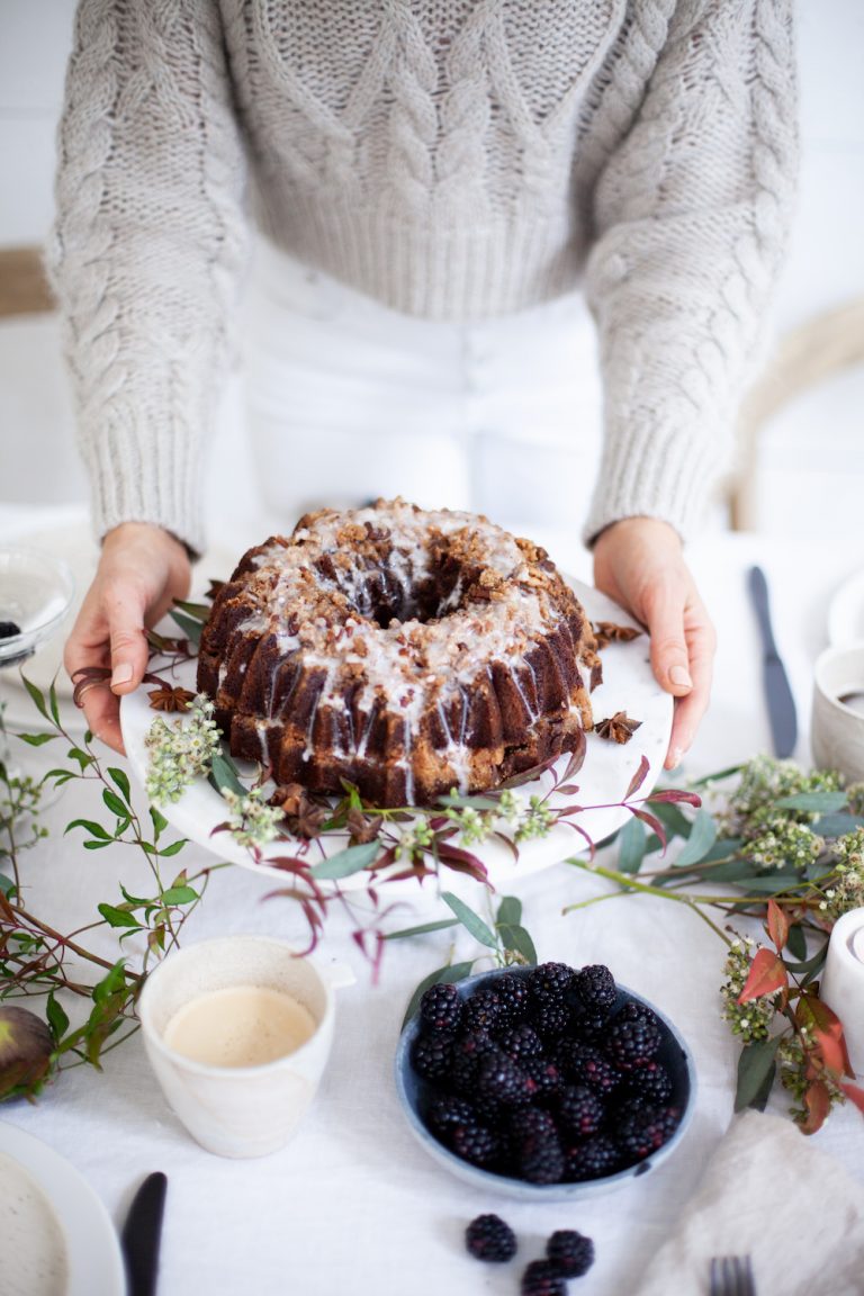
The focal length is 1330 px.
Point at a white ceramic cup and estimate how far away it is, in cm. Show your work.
Location: (237, 1089)
Opposite edges: (227, 936), (248, 1157)
Size in pixels = sqrt((248 - 227)^2 + (1157 - 936)^2) = 222 px
Real size: about 10.5 cm
Distance = focal length * real size / size in pixels = 1330 * 10.5 / 222 = 62.9 cm
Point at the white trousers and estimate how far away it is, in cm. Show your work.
Location: (417, 403)
Opposite edges: (246, 369), (599, 440)
Size in pixels = sqrt((599 - 246)^2 + (440 - 369)^2) = 360 px
Real size: about 32.3 cm
Distance = focal length * real size / size in pixels = 1330 * 32.3 / 360 = 119.3 cm
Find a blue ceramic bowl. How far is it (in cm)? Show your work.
Location: (523, 1188)
Opposite edges: (404, 1110), (694, 1103)
Size in pixels = sqrt((694 - 404)^2 + (1110 - 1103)^2) = 290 px
Real size: about 13.9 cm
Distance = focal length * real size / size in pixels = 1330 * 13.9 / 290 = 63.7 cm
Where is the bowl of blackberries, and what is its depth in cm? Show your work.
Location: (545, 1080)
Opposite edges: (396, 1062), (692, 1098)
Size in pixels = sqrt((692 - 396)^2 + (1098 - 1062)^2) = 298 px
Real size: about 14.3 cm
Distance = focal length * real size / size in pixels = 1330 * 14.3 / 298 = 63.8 cm
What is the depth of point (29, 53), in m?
0.990
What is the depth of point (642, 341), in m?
0.939
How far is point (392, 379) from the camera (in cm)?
117.1
